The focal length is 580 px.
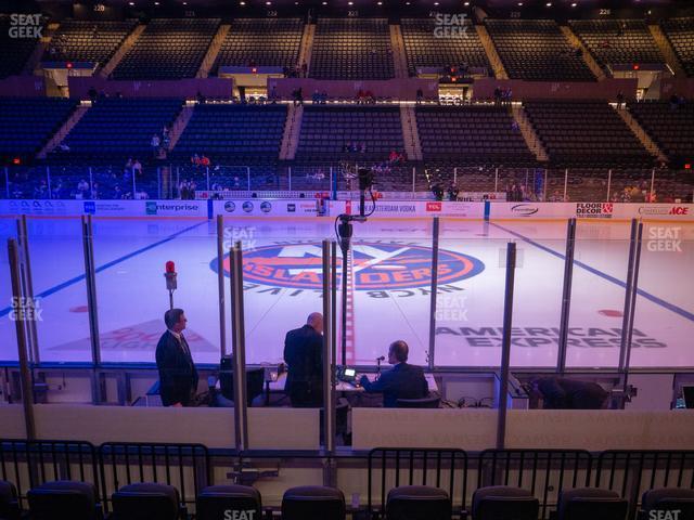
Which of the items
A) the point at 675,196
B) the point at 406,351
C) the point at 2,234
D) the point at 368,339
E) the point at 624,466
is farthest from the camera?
the point at 675,196

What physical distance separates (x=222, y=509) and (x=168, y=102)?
97.0 ft

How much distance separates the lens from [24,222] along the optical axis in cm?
523

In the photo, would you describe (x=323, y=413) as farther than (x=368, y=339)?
No

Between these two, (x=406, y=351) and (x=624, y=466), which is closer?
(x=624, y=466)

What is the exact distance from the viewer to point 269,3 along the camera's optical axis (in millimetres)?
36844

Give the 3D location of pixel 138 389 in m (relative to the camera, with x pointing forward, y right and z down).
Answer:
(5.99, -2.17, 1.35)

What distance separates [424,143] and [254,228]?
39.2 ft

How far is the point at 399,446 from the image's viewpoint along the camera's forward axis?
4.18 metres

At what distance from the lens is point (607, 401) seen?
19.1 ft

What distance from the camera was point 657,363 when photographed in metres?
6.99

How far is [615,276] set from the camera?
10680mm

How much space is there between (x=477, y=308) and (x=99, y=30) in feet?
117

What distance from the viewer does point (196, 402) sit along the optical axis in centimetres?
568

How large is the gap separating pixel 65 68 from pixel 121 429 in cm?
3508

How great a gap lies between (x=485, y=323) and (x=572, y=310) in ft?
4.06

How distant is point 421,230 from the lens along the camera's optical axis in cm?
1798

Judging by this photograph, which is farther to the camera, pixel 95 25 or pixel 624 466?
pixel 95 25

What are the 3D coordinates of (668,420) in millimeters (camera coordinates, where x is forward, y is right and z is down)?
(4336, 2422, 1213)

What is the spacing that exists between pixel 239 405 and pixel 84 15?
40549 millimetres

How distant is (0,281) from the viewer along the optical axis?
811cm

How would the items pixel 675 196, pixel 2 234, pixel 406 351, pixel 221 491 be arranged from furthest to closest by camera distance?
pixel 675 196 > pixel 2 234 > pixel 406 351 > pixel 221 491

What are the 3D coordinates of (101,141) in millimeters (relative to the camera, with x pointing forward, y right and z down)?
(26062, -11123, -5377)
